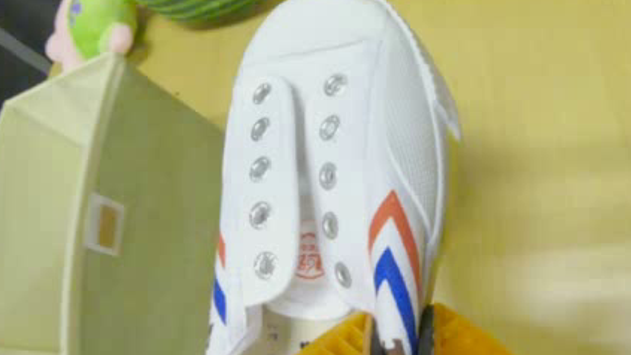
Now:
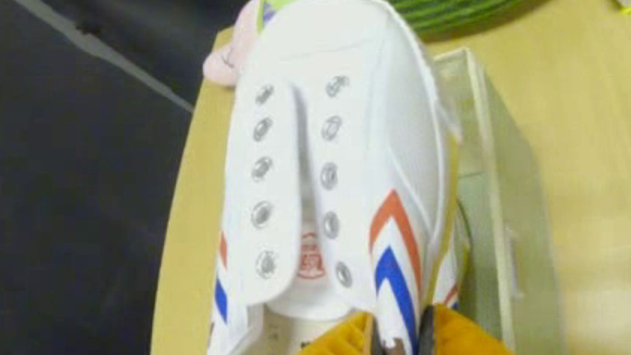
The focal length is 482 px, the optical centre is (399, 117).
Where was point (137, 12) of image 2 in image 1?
out of view
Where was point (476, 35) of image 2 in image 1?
[228, 24]
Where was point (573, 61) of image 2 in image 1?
hidden
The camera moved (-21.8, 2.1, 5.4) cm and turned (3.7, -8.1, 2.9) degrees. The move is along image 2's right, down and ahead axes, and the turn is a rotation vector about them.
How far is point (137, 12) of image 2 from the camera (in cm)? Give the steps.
Same point in image 1: out of view, so can't triangulate
Depth ≈ 80.6 cm
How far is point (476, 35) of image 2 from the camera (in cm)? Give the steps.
Same point in image 1: (228, 24)
Lens distortion: too large to triangulate
Depth ≈ 52.3 cm
